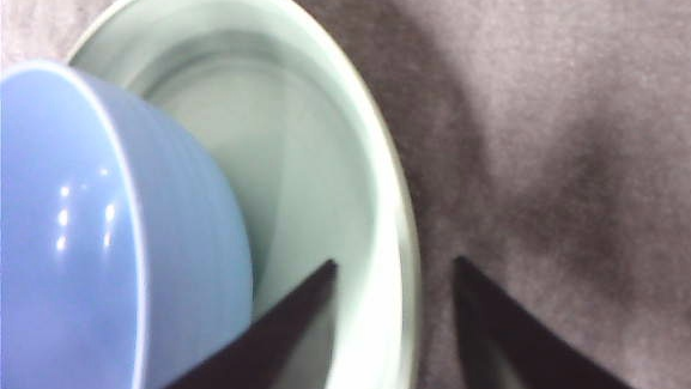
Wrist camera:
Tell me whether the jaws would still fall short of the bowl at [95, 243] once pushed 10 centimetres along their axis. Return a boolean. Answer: False
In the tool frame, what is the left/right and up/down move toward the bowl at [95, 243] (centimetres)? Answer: Left: 10.6 centimetres, down: 2.9 centimetres.
